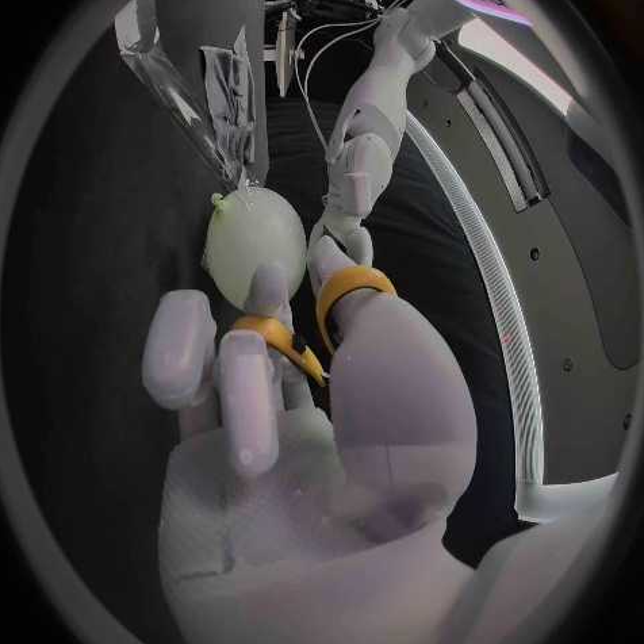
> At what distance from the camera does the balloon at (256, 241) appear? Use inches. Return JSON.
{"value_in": 7.9}
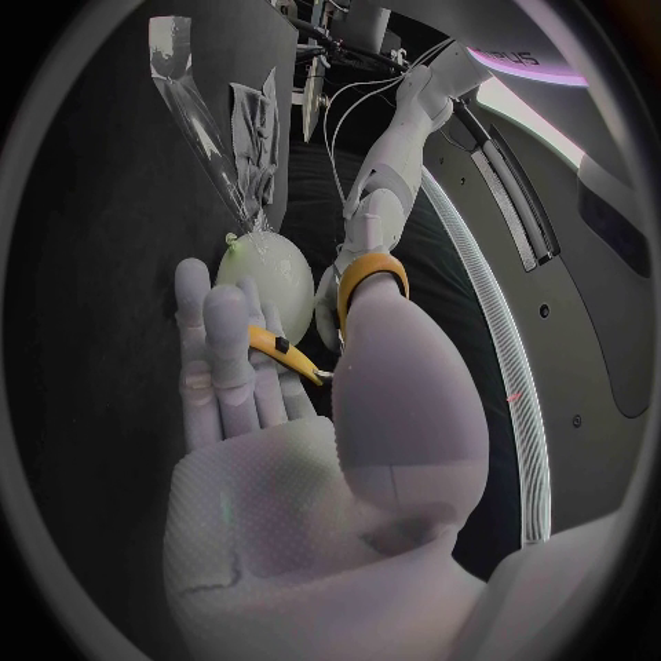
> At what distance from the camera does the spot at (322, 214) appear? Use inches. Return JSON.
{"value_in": 51.3}
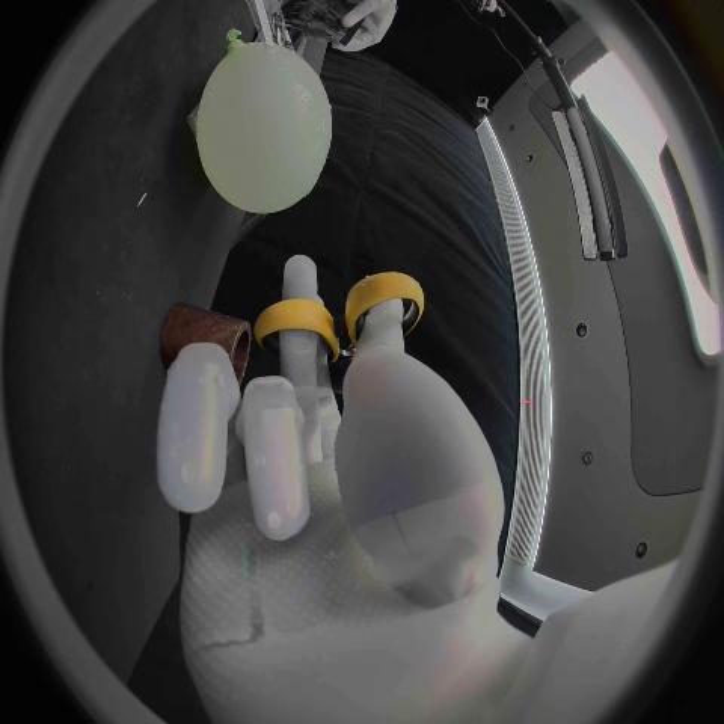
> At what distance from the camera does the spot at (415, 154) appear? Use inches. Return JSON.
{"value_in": 42.2}
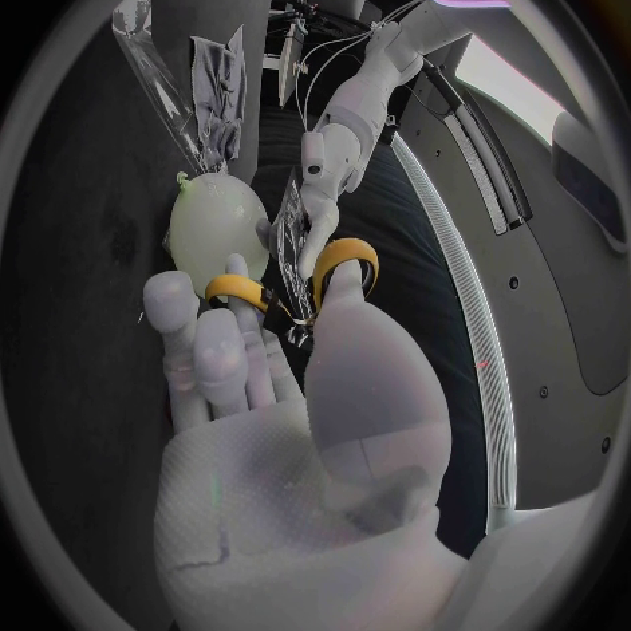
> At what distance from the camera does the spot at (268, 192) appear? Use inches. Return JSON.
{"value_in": 42.4}
